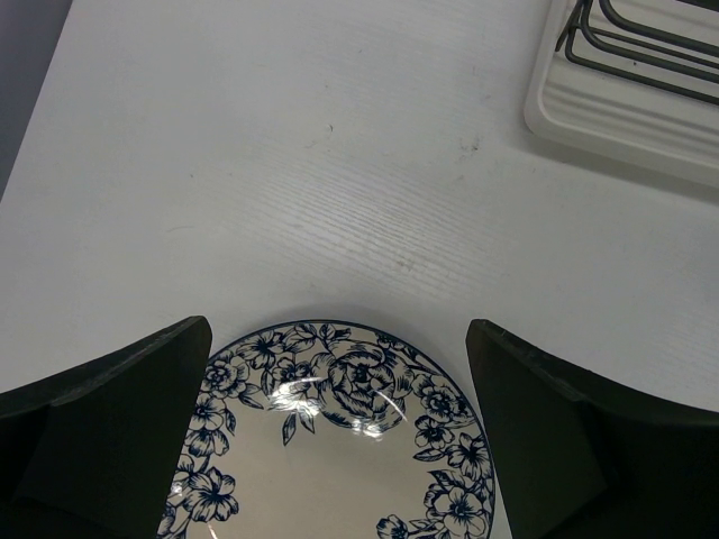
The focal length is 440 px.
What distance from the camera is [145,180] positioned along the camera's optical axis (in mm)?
291

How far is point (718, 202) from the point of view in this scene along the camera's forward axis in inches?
11.05

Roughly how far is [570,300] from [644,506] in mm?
238

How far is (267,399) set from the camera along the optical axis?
0.284 metres

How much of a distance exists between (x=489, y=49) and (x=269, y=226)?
0.602 feet

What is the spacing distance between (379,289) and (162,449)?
0.629 feet

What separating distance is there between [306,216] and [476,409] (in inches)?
6.58

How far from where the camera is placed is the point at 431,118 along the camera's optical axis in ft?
0.933

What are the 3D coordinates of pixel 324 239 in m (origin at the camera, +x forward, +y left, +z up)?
(0.288, 0.020, 0.024)

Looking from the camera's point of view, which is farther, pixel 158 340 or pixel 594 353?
pixel 594 353

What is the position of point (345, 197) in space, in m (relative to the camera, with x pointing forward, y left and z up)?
(0.287, 0.006, 0.052)

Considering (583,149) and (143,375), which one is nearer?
(143,375)

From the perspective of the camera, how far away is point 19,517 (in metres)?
0.066

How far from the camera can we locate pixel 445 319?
286 mm

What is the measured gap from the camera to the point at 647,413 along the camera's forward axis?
0.229ft

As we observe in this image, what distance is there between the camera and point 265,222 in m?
0.289

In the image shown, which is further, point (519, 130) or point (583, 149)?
point (519, 130)

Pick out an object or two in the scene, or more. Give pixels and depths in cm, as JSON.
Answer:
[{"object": "plate", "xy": [338, 449], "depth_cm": 28.4}]
